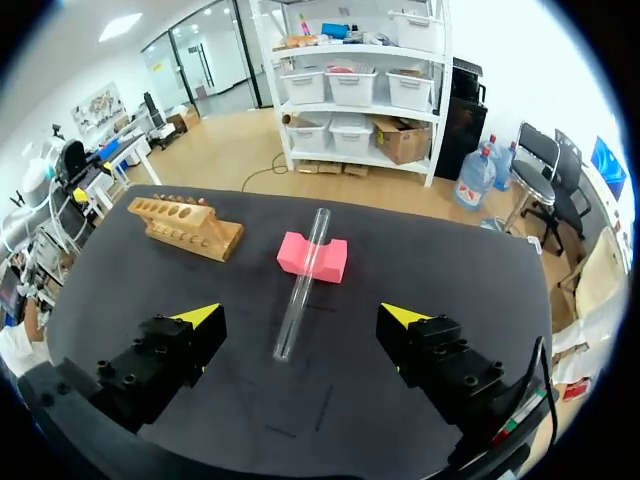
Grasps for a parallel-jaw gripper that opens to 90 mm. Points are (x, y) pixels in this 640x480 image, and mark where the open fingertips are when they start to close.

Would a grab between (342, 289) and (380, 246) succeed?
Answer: No

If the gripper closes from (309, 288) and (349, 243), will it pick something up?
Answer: Yes

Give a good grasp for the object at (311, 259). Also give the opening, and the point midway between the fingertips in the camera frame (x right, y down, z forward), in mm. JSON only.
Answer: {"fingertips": [[274, 264], [324, 244]], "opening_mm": 74, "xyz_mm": [-9, 30, 287]}

